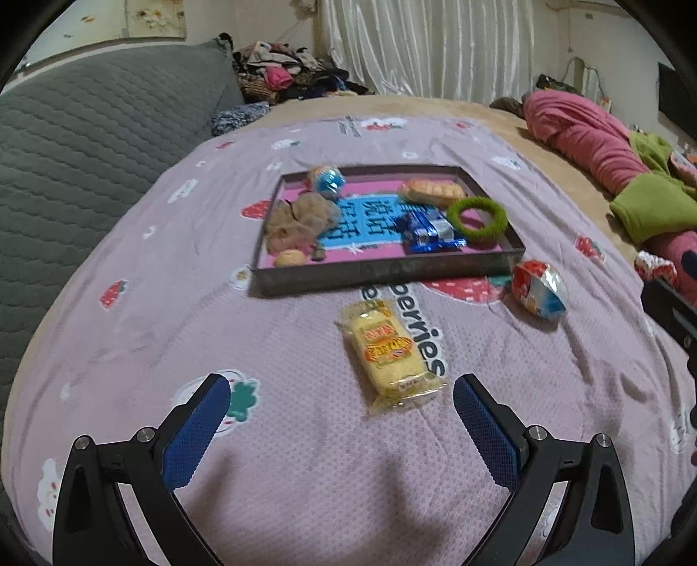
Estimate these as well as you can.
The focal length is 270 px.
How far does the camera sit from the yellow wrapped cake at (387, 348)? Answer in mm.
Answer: In this image, the depth of the yellow wrapped cake at (387, 348) is roughly 193 millimetres.
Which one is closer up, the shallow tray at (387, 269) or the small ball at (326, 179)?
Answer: For the shallow tray at (387, 269) versus the small ball at (326, 179), closer to the camera is the shallow tray.
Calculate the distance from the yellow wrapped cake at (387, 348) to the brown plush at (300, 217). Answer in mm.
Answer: The Euclidean distance from the yellow wrapped cake at (387, 348) to the brown plush at (300, 217) measures 192 millimetres.
